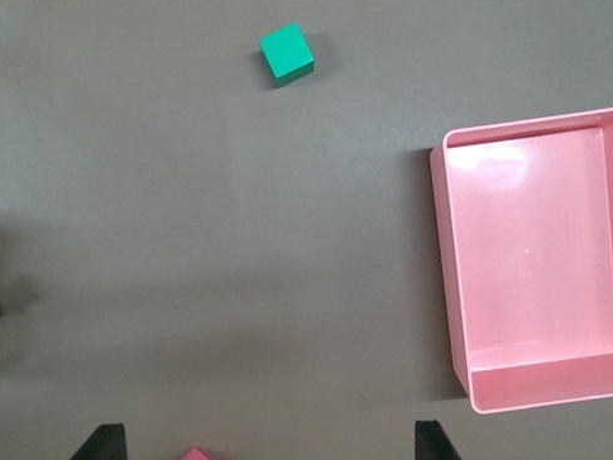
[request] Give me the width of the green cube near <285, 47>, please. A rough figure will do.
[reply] Around 48 mm
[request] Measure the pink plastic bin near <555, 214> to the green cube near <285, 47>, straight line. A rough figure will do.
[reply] Around 398 mm
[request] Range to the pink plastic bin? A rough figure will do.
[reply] Around 625 mm
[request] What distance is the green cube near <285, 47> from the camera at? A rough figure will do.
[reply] Around 559 mm
